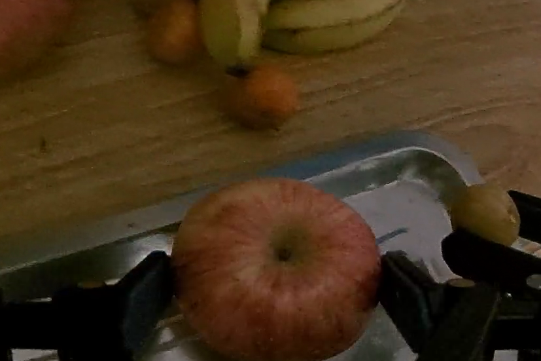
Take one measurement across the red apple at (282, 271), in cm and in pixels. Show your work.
True size ≈ 6.1 cm
Edge pixels: (175, 271), (379, 271)
Size in the image = 379 − 175 = 204 px
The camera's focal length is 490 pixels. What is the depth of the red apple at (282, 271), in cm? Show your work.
Distance = focal length × true size ÷ size in the image = 490 × 6.1 ÷ 204 = 14.7 cm
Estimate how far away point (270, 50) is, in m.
0.263
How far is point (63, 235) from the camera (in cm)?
17.5
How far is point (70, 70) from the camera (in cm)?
22.8
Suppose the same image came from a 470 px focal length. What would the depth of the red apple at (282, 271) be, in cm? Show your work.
Distance = focal length × true size ÷ size in the image = 470 × 6.1 ÷ 204 = 14.1 cm
